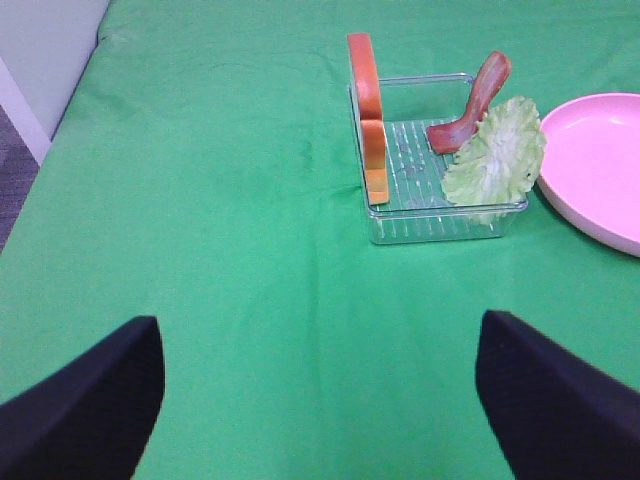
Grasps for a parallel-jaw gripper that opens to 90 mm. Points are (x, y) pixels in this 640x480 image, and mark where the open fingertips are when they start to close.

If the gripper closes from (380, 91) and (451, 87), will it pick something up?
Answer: No

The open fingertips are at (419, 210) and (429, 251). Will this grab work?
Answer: Yes

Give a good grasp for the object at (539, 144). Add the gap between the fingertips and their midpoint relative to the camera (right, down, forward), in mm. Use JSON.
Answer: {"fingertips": [[452, 145], [547, 164]], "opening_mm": 80, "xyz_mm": [159, -56, 436]}

